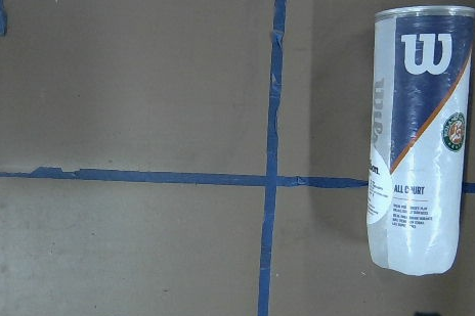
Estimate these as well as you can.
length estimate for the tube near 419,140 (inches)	8.4
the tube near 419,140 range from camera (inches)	14.5
